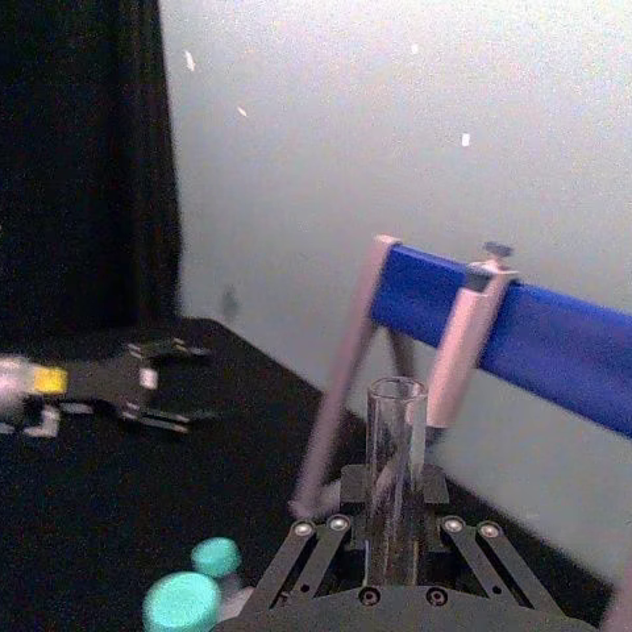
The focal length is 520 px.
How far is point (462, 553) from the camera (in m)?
0.13
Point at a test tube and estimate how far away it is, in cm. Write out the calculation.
Pixel: (395, 427)
Edges: (367, 480), (422, 481)
Span in the image = √((422 − 367)² + (481 − 480)²) = 55 px
Physical span ≈ 1.5 cm
Depth = focal length × physical span / span in the image = 520 × 1.5 / 55 = 14.2 cm
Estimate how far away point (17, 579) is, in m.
0.41
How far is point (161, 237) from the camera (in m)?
0.99
